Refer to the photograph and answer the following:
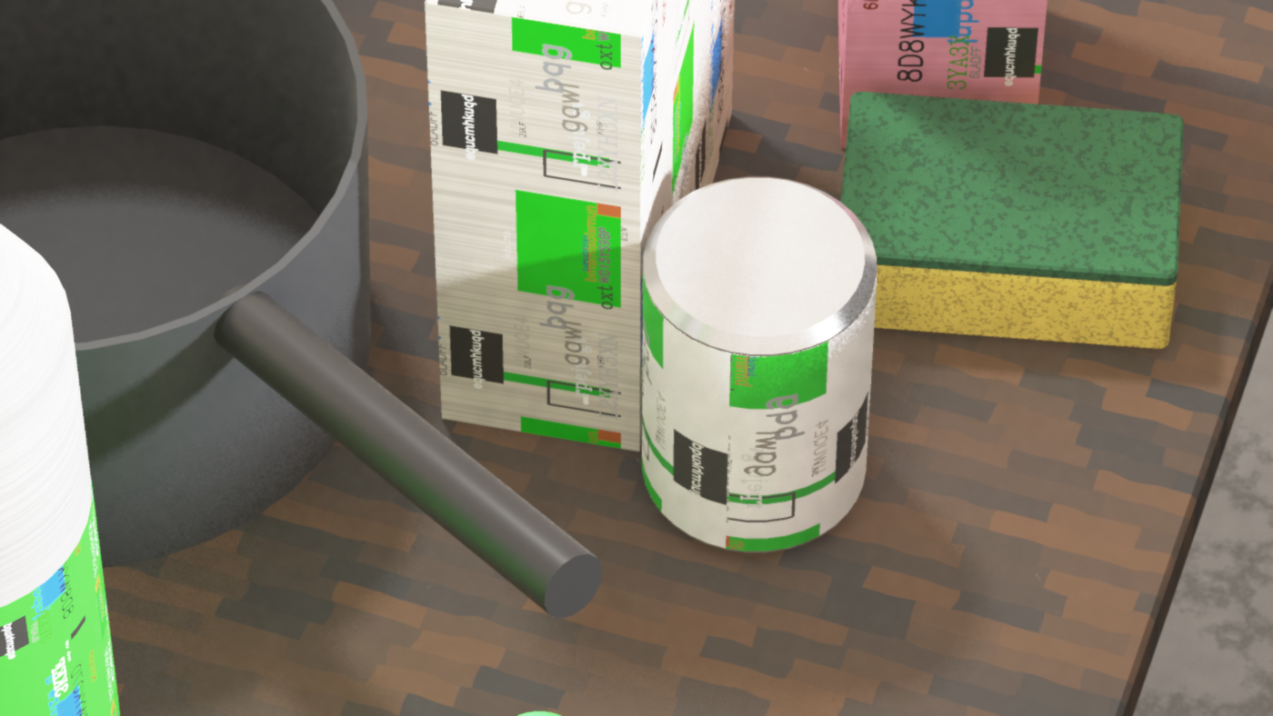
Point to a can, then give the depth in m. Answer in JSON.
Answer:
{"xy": [756, 362], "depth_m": 1.686}

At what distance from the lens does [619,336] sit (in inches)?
68.82

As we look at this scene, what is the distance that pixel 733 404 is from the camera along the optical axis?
5.588 ft

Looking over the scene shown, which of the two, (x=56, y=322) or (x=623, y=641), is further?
(x=623, y=641)

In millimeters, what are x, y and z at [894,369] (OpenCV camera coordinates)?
(87, 4, 1816)

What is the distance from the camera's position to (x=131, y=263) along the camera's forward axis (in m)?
1.840

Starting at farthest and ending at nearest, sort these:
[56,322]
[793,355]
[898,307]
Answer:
[898,307]
[793,355]
[56,322]

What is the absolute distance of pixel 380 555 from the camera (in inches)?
69.50

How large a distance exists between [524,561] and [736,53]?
0.367m

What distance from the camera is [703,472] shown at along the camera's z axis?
1736 mm

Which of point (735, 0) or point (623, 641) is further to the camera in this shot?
point (735, 0)

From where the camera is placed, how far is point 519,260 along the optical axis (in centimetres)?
172.9

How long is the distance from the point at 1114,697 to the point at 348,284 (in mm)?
281

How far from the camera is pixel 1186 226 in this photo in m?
1.857

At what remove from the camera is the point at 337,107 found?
179.0 cm

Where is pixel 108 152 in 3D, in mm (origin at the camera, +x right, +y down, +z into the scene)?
(-183, -71, 1872)

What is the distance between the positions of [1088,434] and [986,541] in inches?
2.27

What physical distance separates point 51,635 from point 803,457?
27.1 cm
